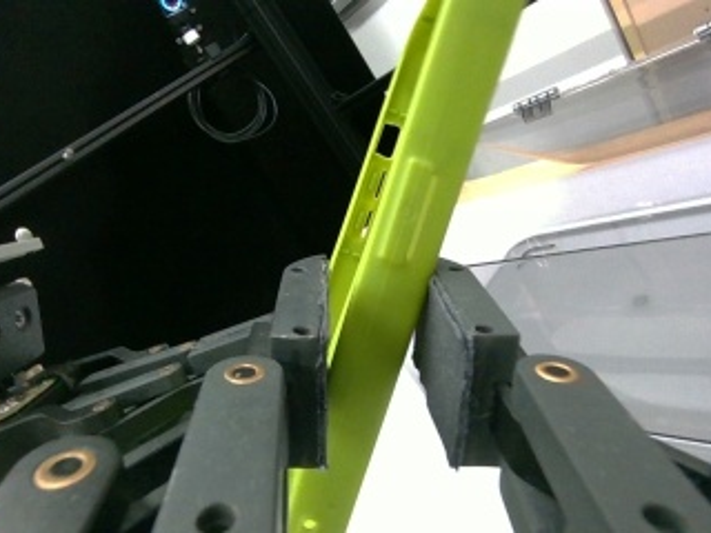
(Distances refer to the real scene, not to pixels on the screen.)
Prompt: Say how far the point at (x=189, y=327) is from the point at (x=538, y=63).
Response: 4.0 feet

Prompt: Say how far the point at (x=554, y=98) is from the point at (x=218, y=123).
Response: 4.3 feet

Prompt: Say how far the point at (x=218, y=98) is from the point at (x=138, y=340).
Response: 2.5 feet

